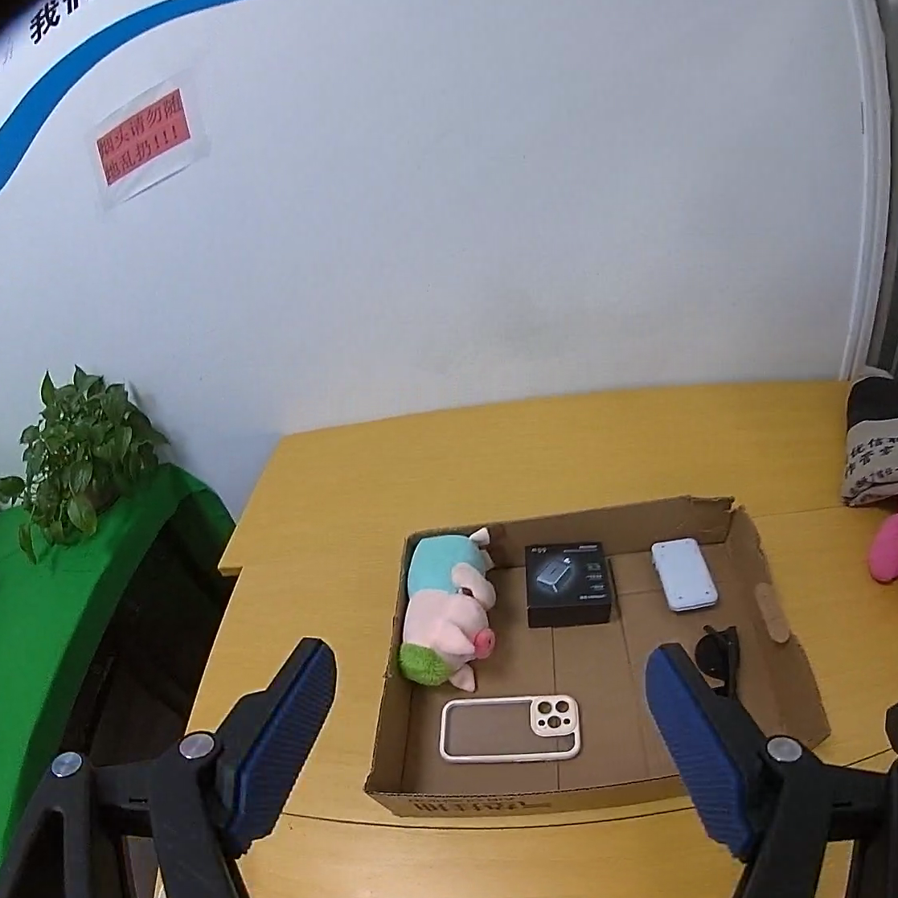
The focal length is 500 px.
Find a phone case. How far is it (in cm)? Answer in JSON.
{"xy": [511, 728], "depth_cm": 51.2}
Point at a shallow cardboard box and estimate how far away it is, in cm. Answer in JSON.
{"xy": [801, 678], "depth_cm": 43.0}
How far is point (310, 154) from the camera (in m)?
0.642
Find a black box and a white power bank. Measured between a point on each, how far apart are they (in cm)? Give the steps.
Black box: pixel (567, 582), depth ≈ 60.0 cm
White power bank: pixel (684, 586), depth ≈ 58.6 cm
Difference in the image plane ≈ 15.0 cm
Depth difference = 60.0 - 58.6 = 1.4 cm
Distance = sqrt(difference in the image plane^2 + depth difference^2) = sqrt(15.0^2 + 1.4^2) = 15.1 cm
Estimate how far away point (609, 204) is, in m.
0.699
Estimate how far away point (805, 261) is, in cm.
71.5
